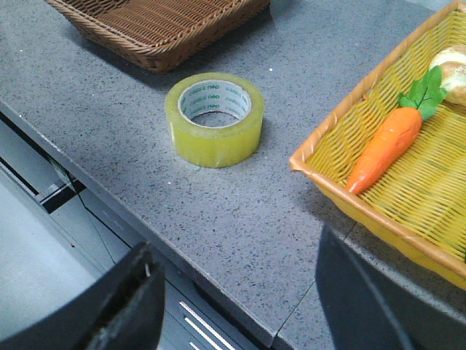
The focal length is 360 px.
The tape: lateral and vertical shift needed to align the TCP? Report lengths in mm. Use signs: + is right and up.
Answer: (-35, 2)
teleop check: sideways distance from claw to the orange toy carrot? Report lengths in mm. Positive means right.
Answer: 174
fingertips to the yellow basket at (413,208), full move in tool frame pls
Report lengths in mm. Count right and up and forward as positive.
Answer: (180, -97, 231)
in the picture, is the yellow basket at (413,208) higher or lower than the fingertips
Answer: higher
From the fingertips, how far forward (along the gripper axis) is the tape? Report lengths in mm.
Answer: 340
